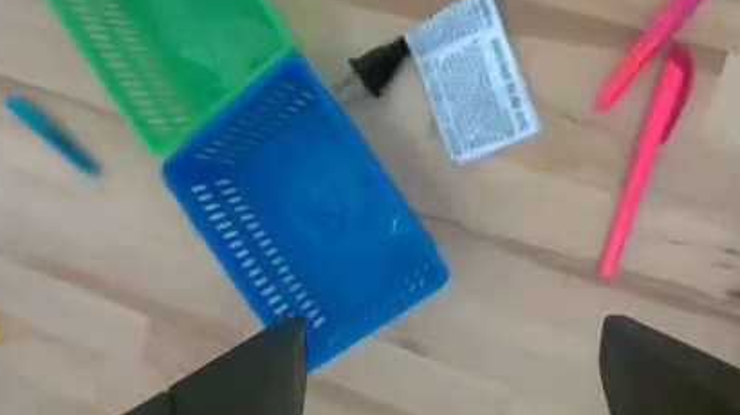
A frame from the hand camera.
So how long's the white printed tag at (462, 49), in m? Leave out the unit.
0.089
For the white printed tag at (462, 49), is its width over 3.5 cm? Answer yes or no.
Yes.
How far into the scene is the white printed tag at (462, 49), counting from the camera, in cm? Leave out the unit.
34.9
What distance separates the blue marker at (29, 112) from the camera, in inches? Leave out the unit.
16.8
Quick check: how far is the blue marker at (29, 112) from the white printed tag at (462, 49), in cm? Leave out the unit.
32.1
